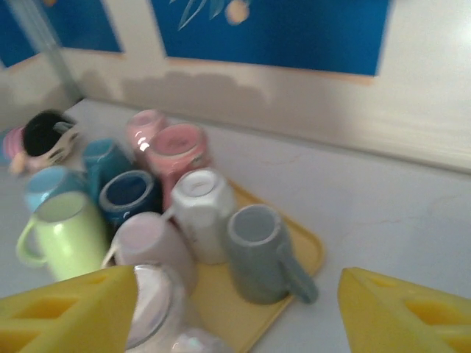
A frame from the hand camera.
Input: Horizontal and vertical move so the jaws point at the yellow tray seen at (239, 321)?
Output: 0.3 centimeters to the right, then 21.7 centimeters down
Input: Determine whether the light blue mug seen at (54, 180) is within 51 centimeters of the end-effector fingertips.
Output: yes
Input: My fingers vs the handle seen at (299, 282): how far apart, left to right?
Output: 6.4 centimeters to the right
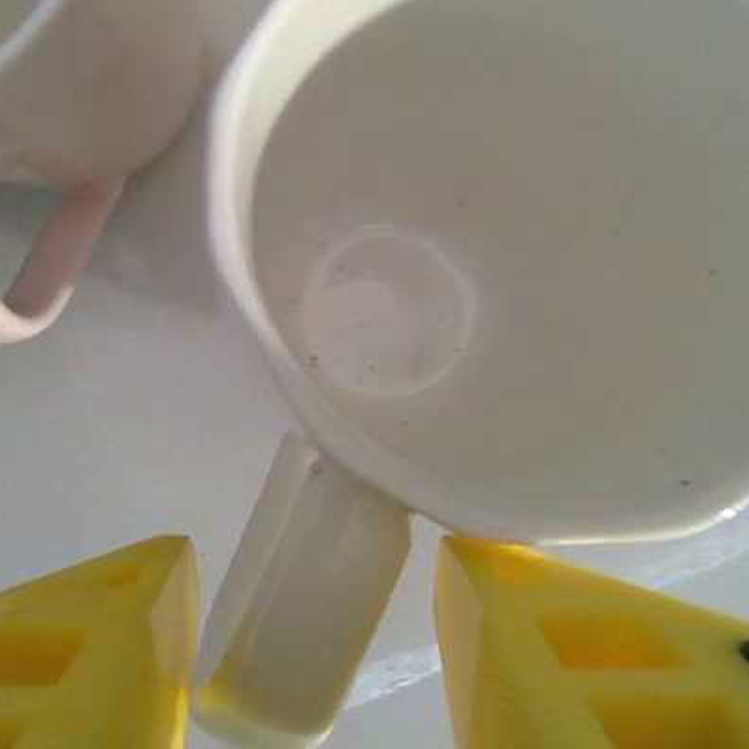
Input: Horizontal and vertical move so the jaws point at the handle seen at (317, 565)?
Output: 0.0 centimeters to the right, then 0.3 centimeters up
